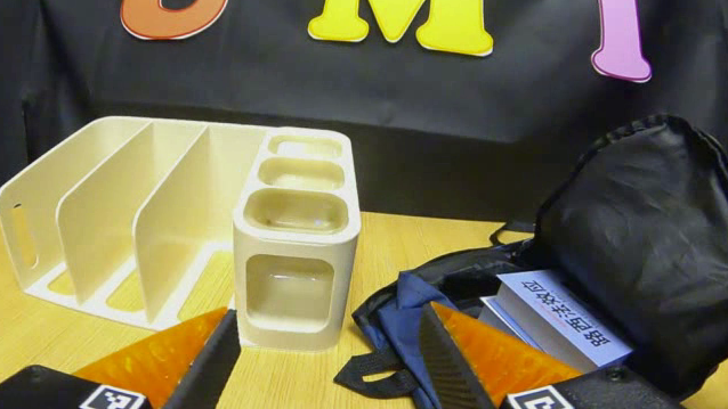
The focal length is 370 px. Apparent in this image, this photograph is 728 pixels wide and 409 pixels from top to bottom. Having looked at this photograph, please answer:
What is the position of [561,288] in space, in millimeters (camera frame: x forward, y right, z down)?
(325, 204, 103)

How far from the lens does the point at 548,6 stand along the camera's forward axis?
1.744 feet

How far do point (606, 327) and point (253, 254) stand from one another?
0.313 metres

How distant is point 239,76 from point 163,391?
64.9 centimetres

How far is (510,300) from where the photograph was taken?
32.7 cm

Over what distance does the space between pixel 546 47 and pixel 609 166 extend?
0.410 meters

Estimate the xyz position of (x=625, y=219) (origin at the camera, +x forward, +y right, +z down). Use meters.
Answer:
(0.258, 0.231, 0.022)

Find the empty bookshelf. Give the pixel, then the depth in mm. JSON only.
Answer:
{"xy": [172, 220], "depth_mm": 334}

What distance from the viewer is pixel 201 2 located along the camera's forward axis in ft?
1.819

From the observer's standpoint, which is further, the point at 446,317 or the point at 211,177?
the point at 211,177

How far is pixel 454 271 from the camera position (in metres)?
0.389

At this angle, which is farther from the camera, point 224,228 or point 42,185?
point 224,228

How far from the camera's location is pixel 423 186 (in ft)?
2.238

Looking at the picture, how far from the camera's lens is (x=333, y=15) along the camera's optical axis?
0.577 m

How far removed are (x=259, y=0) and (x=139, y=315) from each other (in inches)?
24.91

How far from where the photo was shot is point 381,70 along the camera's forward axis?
0.606 meters

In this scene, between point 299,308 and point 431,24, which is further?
point 431,24

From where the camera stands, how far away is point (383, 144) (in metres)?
0.644
